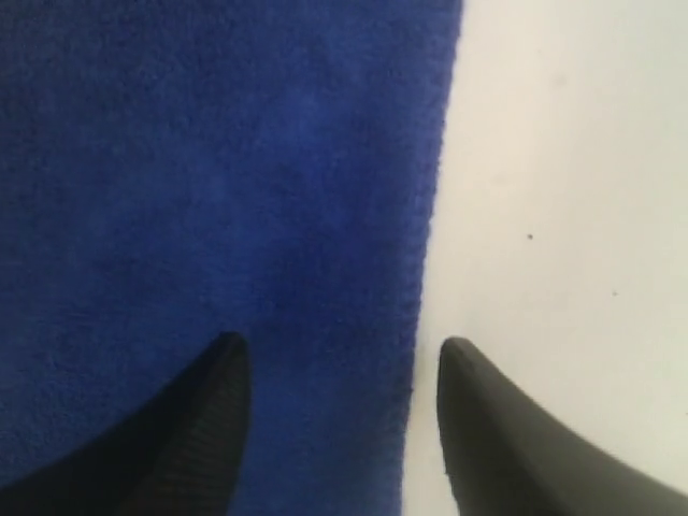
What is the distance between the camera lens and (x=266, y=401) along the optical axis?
13.0 cm

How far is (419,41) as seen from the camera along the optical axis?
0.112 metres

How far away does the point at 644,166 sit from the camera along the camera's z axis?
4.72 inches

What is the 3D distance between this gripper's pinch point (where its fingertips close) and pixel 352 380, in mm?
11

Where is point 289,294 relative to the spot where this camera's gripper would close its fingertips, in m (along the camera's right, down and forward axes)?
(-0.012, -0.019, 0.004)

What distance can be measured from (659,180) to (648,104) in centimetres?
1.7

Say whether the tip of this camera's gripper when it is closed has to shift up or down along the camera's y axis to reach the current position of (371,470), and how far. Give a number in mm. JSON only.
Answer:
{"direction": "down", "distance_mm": 27}

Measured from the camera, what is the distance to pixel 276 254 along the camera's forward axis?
0.122 m

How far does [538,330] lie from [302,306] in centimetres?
5.8

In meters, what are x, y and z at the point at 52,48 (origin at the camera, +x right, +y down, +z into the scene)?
(-0.061, -0.040, 0.112)

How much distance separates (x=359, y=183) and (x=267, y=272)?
0.030 m

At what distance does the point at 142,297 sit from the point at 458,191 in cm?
7.7

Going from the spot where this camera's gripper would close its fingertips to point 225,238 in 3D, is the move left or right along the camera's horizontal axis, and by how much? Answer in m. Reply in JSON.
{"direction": "left", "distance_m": 0.026}

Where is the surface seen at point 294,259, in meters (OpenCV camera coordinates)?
(-0.011, 0.005, 0.123)

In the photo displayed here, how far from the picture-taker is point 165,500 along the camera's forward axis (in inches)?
2.58

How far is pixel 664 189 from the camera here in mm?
121

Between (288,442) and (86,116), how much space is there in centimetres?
8.9

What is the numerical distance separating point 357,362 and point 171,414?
0.056 metres

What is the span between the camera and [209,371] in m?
0.095

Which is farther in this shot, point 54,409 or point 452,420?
point 54,409

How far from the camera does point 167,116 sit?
0.378 feet

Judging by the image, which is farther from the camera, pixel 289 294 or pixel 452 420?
pixel 289 294

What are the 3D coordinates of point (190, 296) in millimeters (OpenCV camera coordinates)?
(-35, 14, 124)

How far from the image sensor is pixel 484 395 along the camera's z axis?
9.1 centimetres
